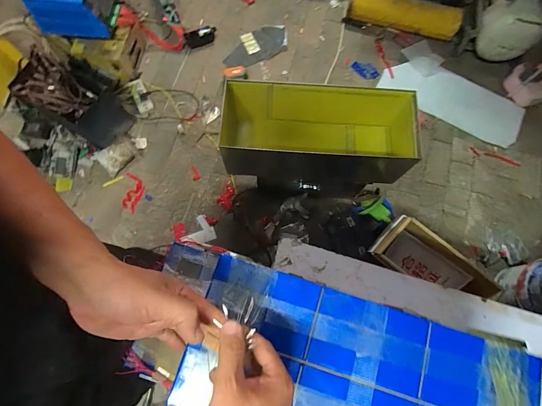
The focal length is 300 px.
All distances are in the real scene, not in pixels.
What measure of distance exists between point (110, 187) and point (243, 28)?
3.678 ft

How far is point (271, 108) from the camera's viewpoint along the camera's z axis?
48.06 inches

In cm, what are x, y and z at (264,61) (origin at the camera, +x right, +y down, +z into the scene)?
(-3.8, -77.9, 167.4)

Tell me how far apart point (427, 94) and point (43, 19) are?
73.60 inches

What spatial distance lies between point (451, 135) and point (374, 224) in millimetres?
669

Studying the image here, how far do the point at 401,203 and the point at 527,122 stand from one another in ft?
2.75

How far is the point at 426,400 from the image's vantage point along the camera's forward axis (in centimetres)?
38.0

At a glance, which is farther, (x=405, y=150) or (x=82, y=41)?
(x=82, y=41)

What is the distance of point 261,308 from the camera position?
403 millimetres

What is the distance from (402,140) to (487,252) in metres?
0.69

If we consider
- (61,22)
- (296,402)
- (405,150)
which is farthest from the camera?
(61,22)

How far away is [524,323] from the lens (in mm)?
624

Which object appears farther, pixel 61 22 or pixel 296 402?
pixel 61 22

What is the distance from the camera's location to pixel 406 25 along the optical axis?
1.62 metres

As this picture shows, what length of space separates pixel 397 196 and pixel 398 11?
3.201 ft

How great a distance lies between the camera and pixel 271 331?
399 millimetres

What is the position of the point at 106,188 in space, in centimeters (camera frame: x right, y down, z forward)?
(-79.0, -6.9, 146.0)

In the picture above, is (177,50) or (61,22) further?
(177,50)

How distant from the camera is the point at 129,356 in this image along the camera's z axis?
45.3 cm

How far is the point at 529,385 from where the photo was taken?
384 millimetres

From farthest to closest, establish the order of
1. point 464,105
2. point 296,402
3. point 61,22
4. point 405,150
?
point 464,105, point 61,22, point 405,150, point 296,402

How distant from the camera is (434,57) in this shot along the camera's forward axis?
1.64 m

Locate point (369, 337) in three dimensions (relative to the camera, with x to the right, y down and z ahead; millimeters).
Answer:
(128, 176, 398)
